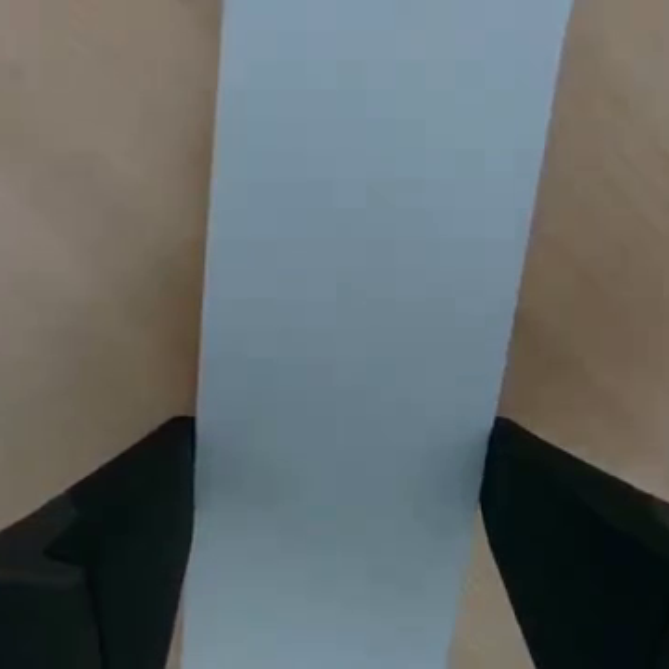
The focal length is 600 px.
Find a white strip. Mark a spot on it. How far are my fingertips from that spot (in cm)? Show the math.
Where the fingertips would meet: at (346, 439), depth ~ 10.9 cm
White strip: at (385, 93), depth ~ 8.5 cm
Ahead = object depth - fingertip depth = 8.5 - 10.9 = -2.4 cm
Right of the fingertips ~ 0.3 cm
Down from the fingertips ~ -5.3 cm
Distance = sqrt(ahead**2 + right**2 + down**2) = sqrt((-2.4)**2 + 0.3**2 + (-5.3)**2) = 5.8 cm
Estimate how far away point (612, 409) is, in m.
0.105
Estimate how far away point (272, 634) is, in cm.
10.9
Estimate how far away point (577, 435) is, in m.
0.107
